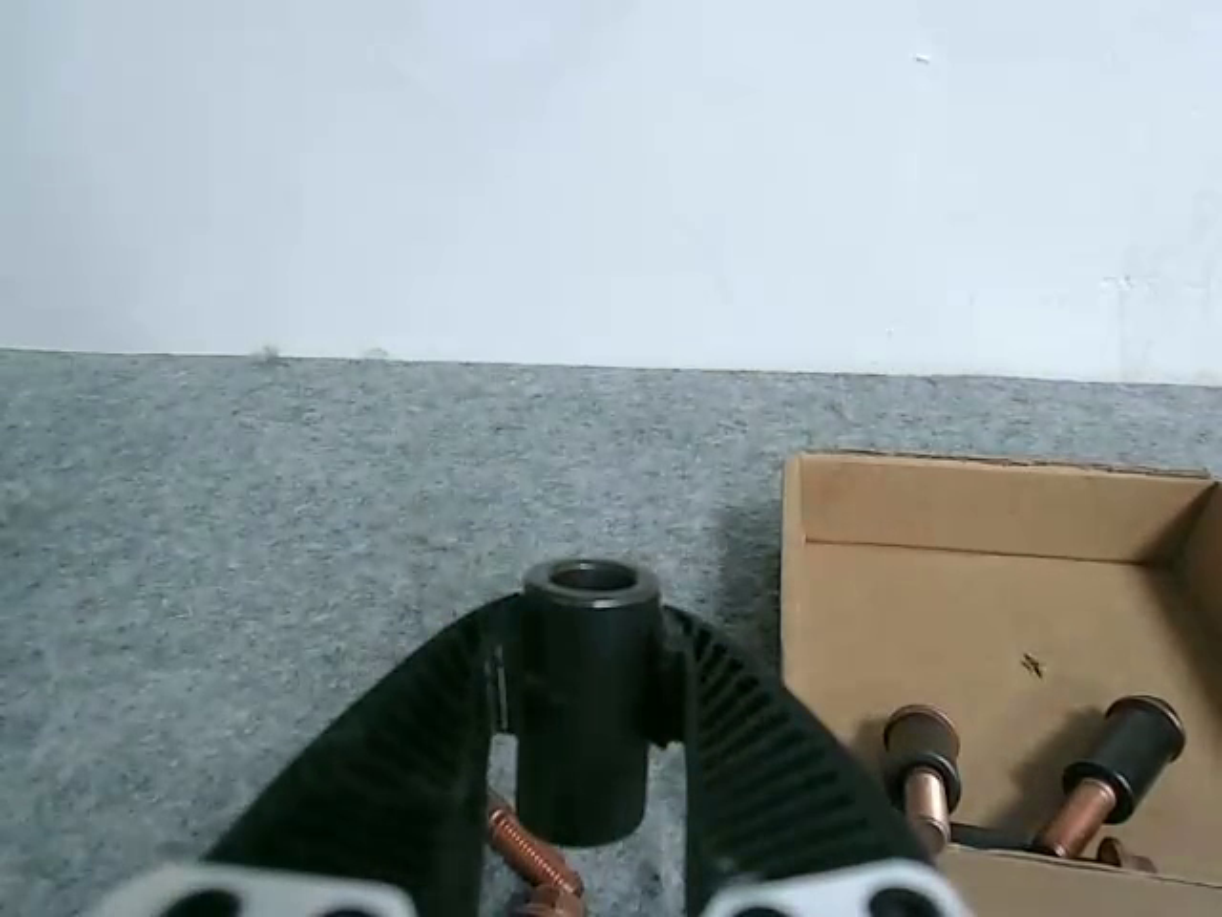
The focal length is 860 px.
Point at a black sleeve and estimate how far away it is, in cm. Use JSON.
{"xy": [587, 734], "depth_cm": 11.9}
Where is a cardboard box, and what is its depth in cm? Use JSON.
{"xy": [993, 518], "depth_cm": 31.8}
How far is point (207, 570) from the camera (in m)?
0.33
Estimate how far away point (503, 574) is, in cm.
32.2
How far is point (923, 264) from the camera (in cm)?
42.9
